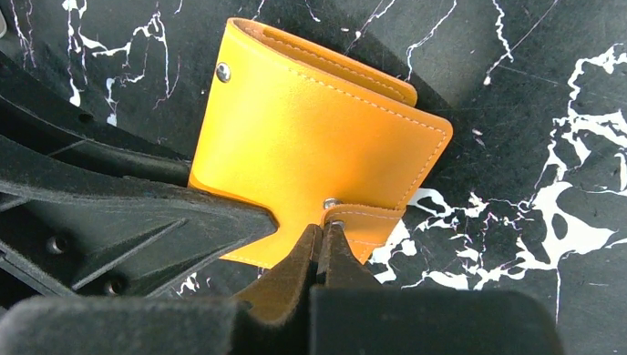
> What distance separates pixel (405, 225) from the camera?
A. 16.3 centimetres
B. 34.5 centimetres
A.
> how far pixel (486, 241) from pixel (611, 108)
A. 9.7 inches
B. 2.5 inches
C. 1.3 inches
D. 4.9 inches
B.
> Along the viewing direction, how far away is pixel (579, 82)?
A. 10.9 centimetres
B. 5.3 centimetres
A.
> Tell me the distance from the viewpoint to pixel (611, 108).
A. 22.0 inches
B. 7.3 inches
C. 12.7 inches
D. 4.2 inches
D.
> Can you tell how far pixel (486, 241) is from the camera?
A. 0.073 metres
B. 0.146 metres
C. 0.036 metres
B.
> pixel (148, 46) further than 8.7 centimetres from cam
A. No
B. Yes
B.
